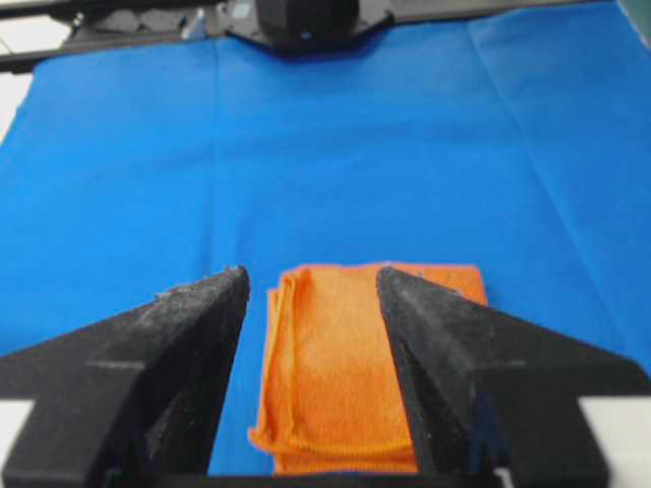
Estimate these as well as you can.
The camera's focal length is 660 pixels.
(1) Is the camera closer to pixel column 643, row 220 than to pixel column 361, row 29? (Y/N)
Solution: Y
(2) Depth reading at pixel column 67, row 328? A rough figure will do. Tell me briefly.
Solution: Roughly 47 cm.
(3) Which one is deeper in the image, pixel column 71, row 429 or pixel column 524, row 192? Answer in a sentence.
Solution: I think pixel column 524, row 192.
